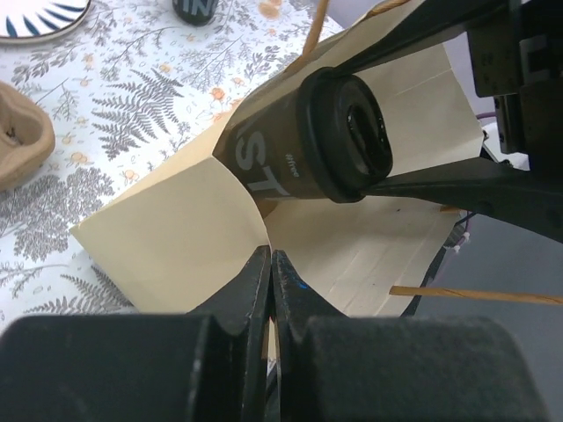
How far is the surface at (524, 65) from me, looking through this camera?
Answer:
Roughly 6.1 inches from the viewpoint.
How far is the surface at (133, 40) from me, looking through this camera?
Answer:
Roughly 19.2 inches from the viewpoint.
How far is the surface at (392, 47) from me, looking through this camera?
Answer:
Roughly 6.8 inches from the viewpoint.
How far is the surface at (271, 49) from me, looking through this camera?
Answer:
Roughly 22.9 inches from the viewpoint.
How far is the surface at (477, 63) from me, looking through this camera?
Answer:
Roughly 7.6 inches from the viewpoint.
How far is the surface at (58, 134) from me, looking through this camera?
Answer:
Roughly 15.6 inches from the viewpoint.
